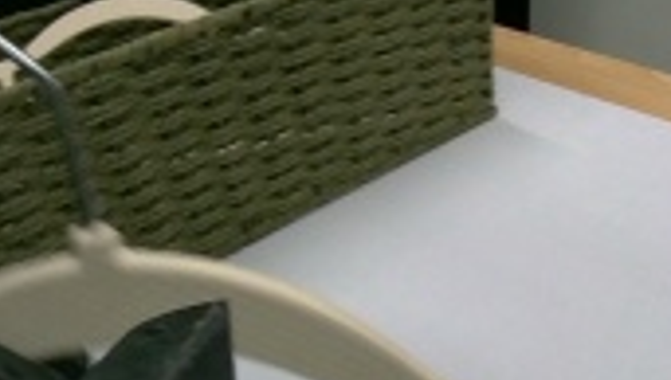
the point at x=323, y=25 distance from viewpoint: 45 centimetres.
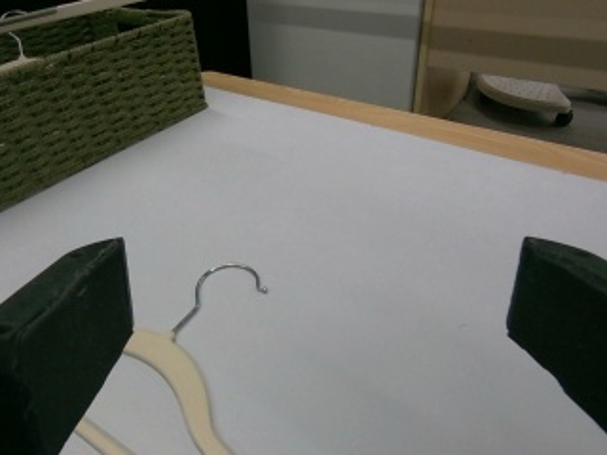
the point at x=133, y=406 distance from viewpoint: 23 centimetres.
